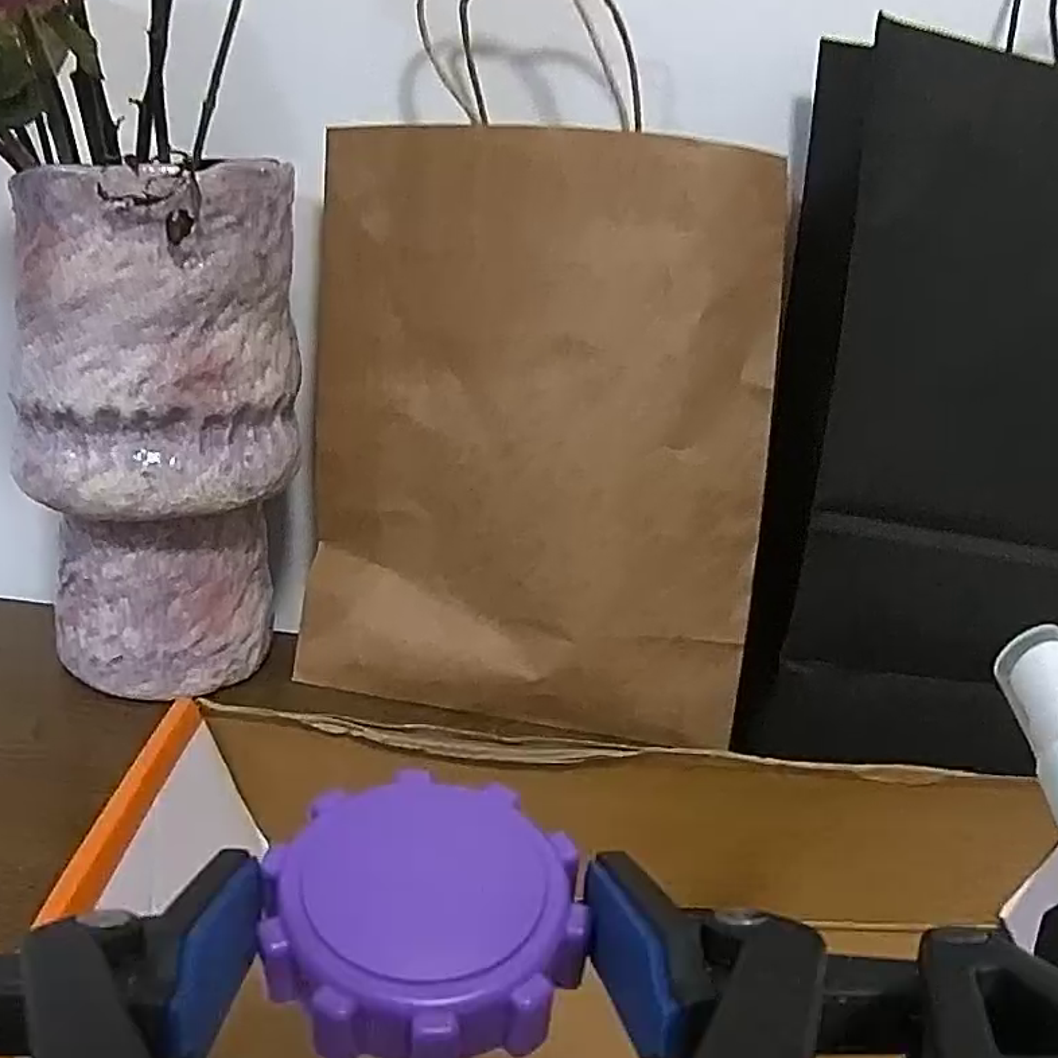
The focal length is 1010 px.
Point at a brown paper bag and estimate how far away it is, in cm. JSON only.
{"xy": [551, 315], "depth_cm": 40.5}
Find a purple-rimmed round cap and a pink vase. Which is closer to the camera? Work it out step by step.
Purple-rimmed round cap: pixel (423, 922), depth ≈ 13.3 cm
Pink vase: pixel (154, 388), depth ≈ 37.8 cm
Compare the depths: 13.3 < 37.8
Closer: purple-rimmed round cap
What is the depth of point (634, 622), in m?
0.43
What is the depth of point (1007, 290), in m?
0.33
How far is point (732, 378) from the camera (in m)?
0.40
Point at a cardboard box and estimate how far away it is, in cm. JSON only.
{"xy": [879, 856], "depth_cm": 32.0}
